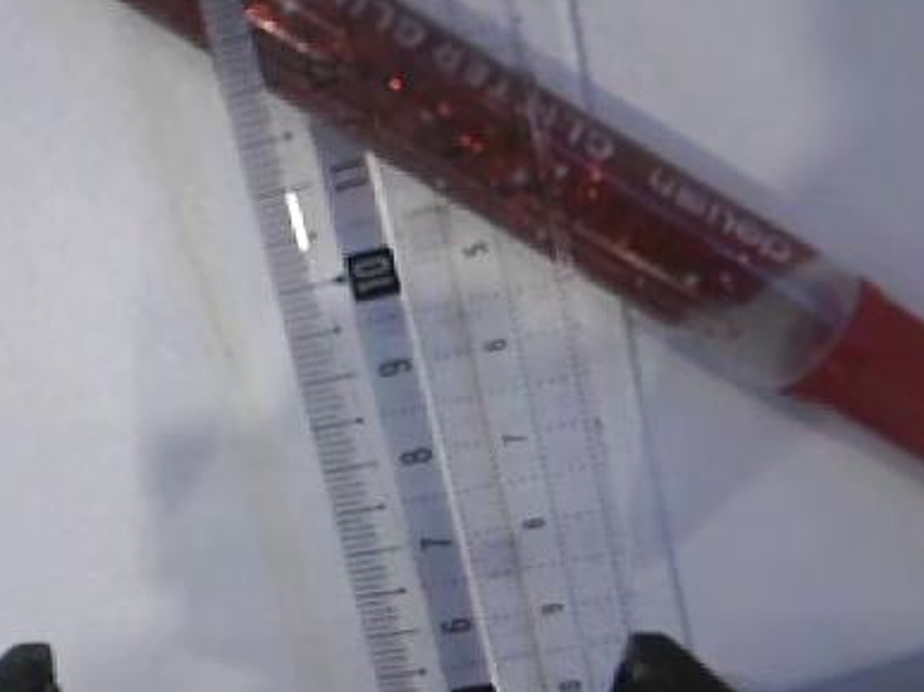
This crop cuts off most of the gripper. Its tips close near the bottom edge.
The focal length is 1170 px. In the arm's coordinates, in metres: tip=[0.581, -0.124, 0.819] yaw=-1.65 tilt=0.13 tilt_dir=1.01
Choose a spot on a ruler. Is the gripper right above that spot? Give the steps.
Ruler: at (445, 499)
Spot straight below the gripper: (340, 616)
Offset right in the image: about 0.011 m
Offset up in the image: about 0.015 m
Image right, in the arm's axes = (cos(yaw), sin(yaw)) = (cos(-1.65), sin(-1.65)) = (-0.079, -0.997)
Image up, in the arm's axes = (-sin(yaw), cos(yaw)) = (0.997, -0.079)
Move = offset right * image right + offset up * image up = 0.011 * (-0.079, -0.997) + 0.015 * (0.997, -0.079) = (0.014, -0.012) m
Goal = tip + move = (0.581, -0.124) + (0.014, -0.012) = (0.595, -0.136) m
Length of the move = sqrt(0.014^2 + (-0.012)^2) = 0.018 m
Lined up (within 0.02 m)? 0.018 < 0.02, so yes
